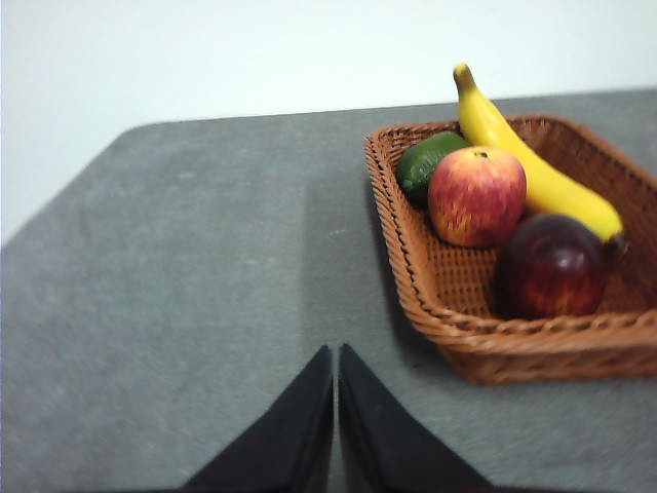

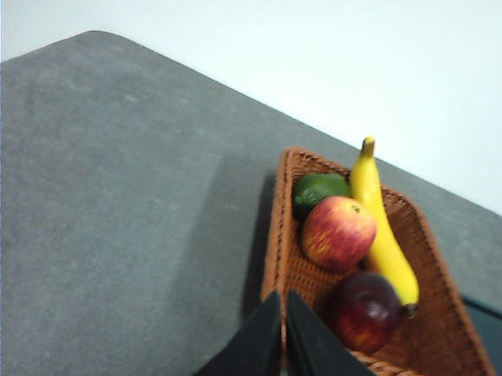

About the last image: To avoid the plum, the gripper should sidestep left.
